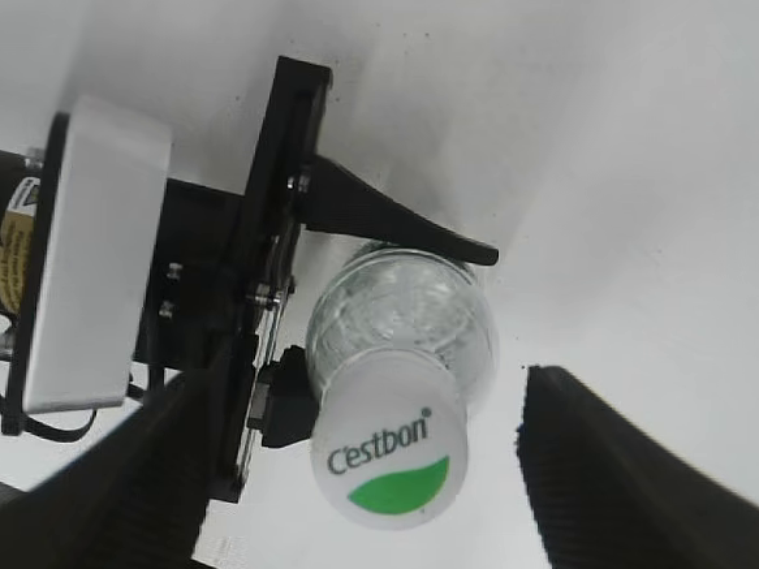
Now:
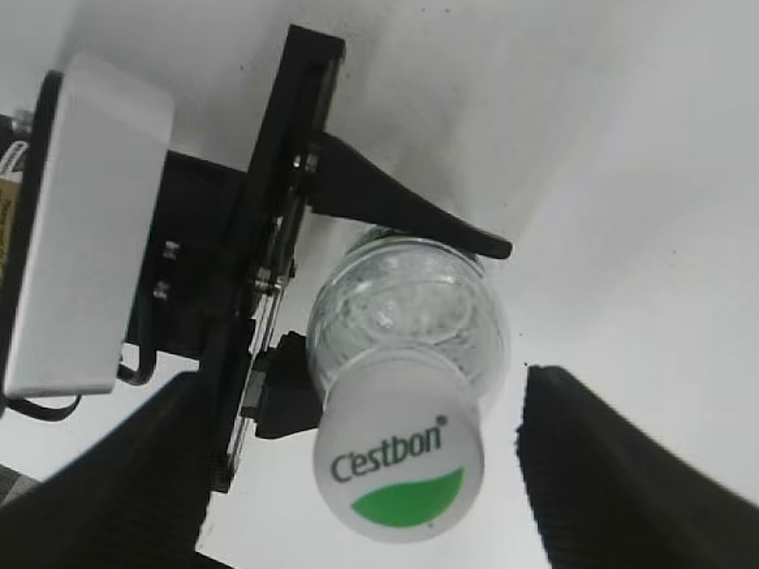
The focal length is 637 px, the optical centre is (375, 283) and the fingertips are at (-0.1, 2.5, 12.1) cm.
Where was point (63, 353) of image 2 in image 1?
[77, 369]
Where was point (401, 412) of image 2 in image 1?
[389, 406]
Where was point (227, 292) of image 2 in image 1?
[229, 308]
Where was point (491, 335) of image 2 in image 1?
[480, 336]
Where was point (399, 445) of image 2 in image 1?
[388, 437]
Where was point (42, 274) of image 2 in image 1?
[56, 296]
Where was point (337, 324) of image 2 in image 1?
[334, 331]
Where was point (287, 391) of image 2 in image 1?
[289, 401]
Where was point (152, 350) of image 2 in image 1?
[160, 368]
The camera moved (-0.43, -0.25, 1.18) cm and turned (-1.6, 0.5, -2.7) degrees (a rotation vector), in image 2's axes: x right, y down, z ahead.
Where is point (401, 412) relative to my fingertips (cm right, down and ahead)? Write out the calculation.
Match in image 1: (389, 406)
Lens distortion: small
With the camera's turn undone = (389, 406) rotated by (1.6, -0.5, 2.7) degrees = (378, 388)
Shift in y = 388 − 412 = -24 px
Pixels from centre = 388 − 283 = 105 px
Depth = (focal length × move down − pixels from centre × move ahead) ÷ shift = (637 × (-0.25) − 105 × 1.18) ÷ (-24) = (-159.25 − 123.9) ÷ (-24) = -283.15 ÷ (-24) = 11.8 cm
Right of the camera = (x − centre x) × depth ÷ focal length = (401 − 375) × 11.8 ÷ 637 = 0.5 cm
Down from the camera = (y − centre y) × depth ÷ focal length = (412 − 283) × 11.8 ÷ 637 = 2.4 cm
From the fingertips = (right, down, depth) − fingertips = (0.5, 2.4, 11.8) − (-0.1, 2.5, 12.1) = (0.6, -0.1, -0.3) cm
Between the fingers? yes
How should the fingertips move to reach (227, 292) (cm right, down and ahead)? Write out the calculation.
Match in image 1: (229, 308)
Lens distortion: small
With the camera's turn undone = (229, 308) rotated by (1.6, -0.5, 2.7) degrees = (223, 283)
Shift in y = 283 − 292 = -9 px, too small to triangulate
Estimated depth ≈ 20.2 cm
Right of the camera = (x − centre x) × depth ÷ focal length = (227 − 375) × 20.2 ÷ 637 = -4.7 cm
Down from the camera = (y − centre y) × depth ÷ focal length = (292 − 283) × 20.2 ÷ 637 = 0.3 cm
From the fingertips = (right, down, depth) − fingertips = (-4.7, 0.3, 20.2) − (-0.1, 2.5, 12.1) = (-4.6, -2.2, 8.1) cm
Between the fingers? no
